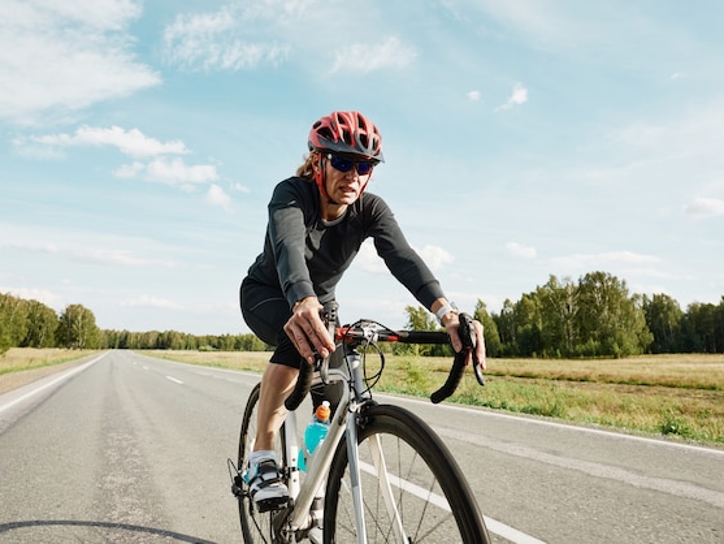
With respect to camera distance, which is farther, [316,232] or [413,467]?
[316,232]

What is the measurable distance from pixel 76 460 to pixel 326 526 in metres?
4.89

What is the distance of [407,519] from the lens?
1870 mm

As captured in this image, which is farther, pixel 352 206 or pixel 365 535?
pixel 352 206

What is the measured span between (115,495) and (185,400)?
7.58 m

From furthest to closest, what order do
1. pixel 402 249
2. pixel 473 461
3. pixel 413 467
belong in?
1. pixel 473 461
2. pixel 402 249
3. pixel 413 467

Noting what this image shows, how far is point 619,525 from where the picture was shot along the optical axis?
10.8 feet

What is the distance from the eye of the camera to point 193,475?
16.4ft

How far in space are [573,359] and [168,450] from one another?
73.6 m

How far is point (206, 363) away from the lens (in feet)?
126

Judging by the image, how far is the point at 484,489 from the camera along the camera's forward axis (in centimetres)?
414

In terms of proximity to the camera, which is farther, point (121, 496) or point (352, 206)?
point (121, 496)

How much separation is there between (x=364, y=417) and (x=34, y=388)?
17.3m

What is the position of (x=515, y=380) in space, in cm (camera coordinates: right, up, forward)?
(1035, -730, 3378)

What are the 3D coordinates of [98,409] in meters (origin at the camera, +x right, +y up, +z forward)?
(-5.30, -2.75, 10.25)

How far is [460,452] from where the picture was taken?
554 cm

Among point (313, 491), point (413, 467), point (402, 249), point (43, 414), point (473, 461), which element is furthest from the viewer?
point (43, 414)

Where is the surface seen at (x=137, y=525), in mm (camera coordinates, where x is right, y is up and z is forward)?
(-1586, -1784, 3597)

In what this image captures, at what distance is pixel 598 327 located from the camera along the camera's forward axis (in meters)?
75.7

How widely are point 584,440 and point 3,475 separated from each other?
6333 millimetres

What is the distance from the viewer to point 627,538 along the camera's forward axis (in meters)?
3.07

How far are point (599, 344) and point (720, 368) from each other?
30.6 m

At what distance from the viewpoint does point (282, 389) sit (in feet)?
7.94
